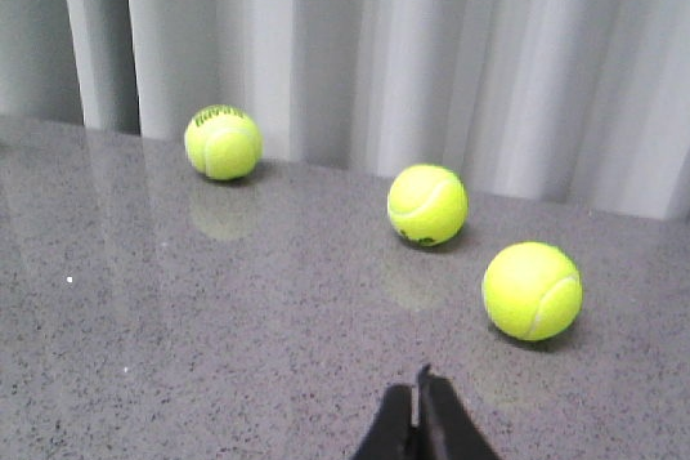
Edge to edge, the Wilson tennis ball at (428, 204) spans 2.6 in.
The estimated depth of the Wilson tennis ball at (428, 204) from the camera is 20.1 in.
